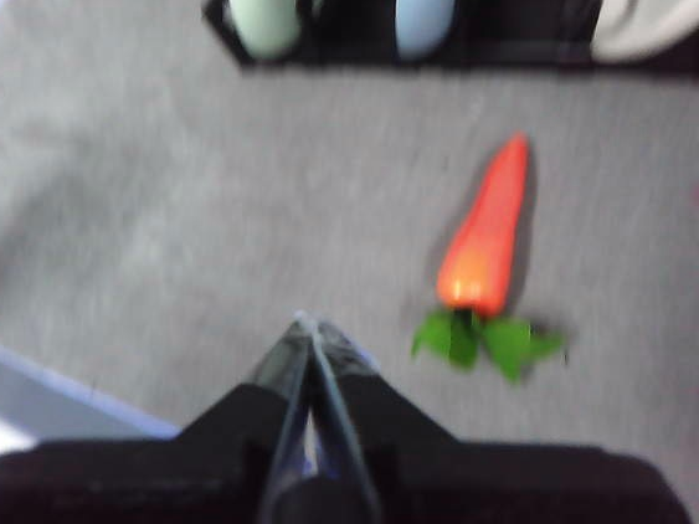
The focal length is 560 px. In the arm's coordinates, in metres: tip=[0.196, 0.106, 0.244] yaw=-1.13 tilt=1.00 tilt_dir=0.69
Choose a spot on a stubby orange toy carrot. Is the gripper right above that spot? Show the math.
Stubby orange toy carrot: pixel (473, 278)
Going straight down, the gripper lands at: (452, 485)
Gap right in the picture: about 0.032 m
Gap up in the picture: about 0.105 m
Picture right, in the arm's axes = (cos(yaw), sin(yaw)) = (cos(-1.13), sin(-1.13)) = (0.427, -0.904)
Picture up, in the arm's axes = (-sin(yaw), cos(yaw)) = (0.904, 0.427)
Move = gap right * picture right + gap up * picture up = 0.032 * (0.427, -0.904) + 0.105 * (0.904, 0.427) = (0.109, 0.016) m
New position = tip + move = (0.196, 0.106) + (0.109, 0.016) = (0.305, 0.122) m
Distance to move = sqrt(0.109^2 + 0.016^2) = 0.110 m
Lined up (within 0.02 m)? 0.110 >= 0.02, so no
